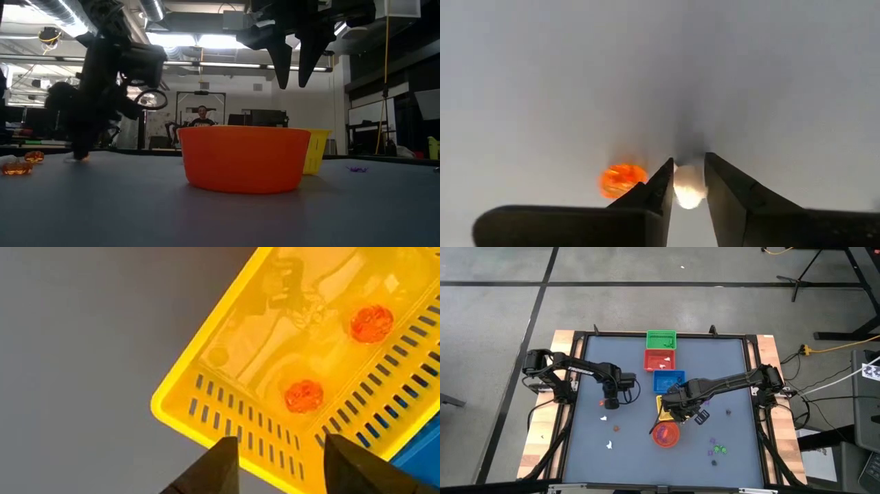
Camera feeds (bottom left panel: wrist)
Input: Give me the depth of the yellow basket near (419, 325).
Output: about 20.1 cm
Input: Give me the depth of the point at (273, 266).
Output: about 20.1 cm
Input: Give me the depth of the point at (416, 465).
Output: about 24.6 cm
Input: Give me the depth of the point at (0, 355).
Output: about 21.4 cm
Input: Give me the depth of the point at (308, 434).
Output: about 22.8 cm
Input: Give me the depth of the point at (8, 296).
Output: about 20.5 cm
